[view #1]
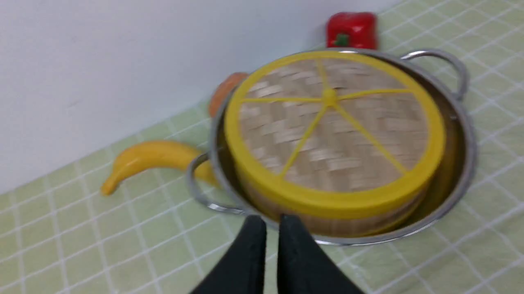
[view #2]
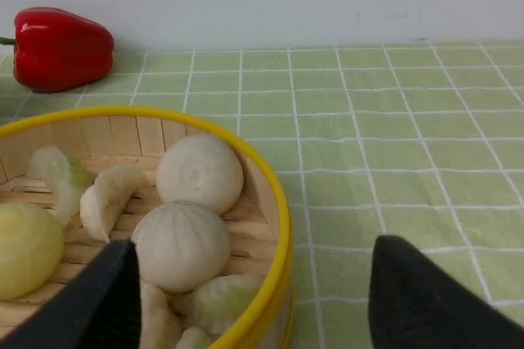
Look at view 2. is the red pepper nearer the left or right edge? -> left
